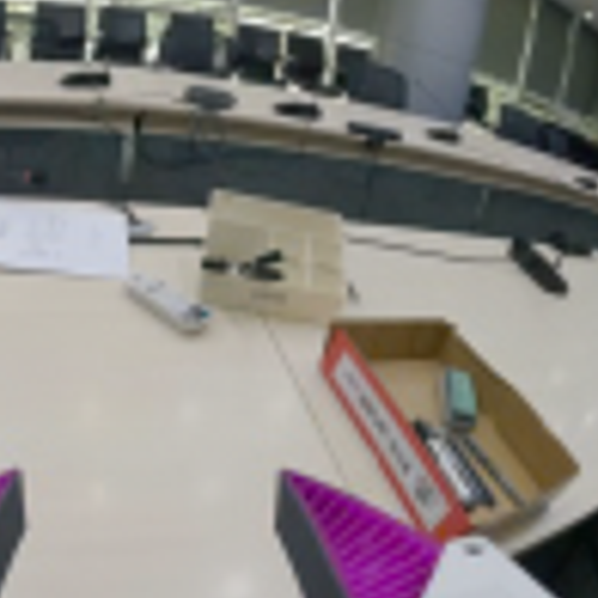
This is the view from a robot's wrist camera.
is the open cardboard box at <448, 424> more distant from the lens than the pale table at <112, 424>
yes
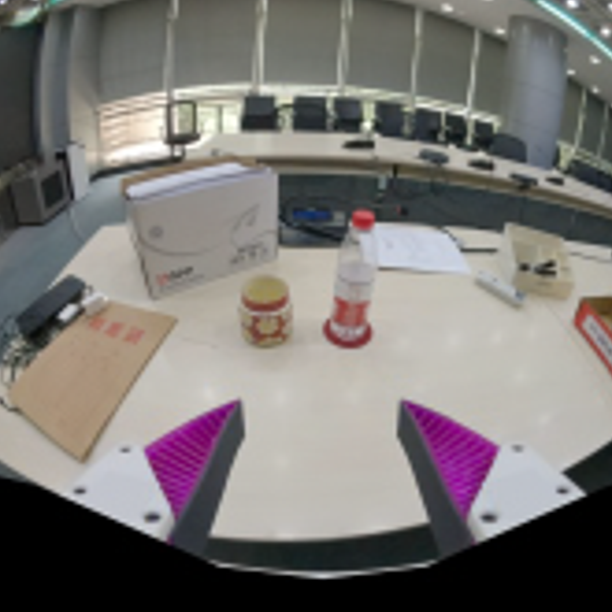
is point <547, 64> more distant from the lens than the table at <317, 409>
yes
